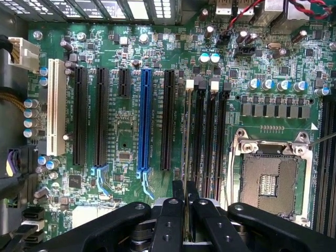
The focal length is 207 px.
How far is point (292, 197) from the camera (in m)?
0.189
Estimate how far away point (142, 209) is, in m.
0.099
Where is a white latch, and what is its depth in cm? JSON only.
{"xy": [190, 82], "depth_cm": 17.2}
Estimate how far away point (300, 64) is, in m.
0.185
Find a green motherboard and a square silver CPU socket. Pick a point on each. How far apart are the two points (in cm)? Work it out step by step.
Green motherboard: pixel (121, 137), depth ≈ 19.5 cm
Square silver CPU socket: pixel (270, 184), depth ≈ 18.9 cm
Difference across the image ≈ 14.5 cm
Depth difference = 19.5 - 18.9 = 0.6 cm
Straight-line distance = sqrt(difference across the image^2 + depth difference^2) = sqrt(14.5^2 + 0.6^2) = 14.5 cm
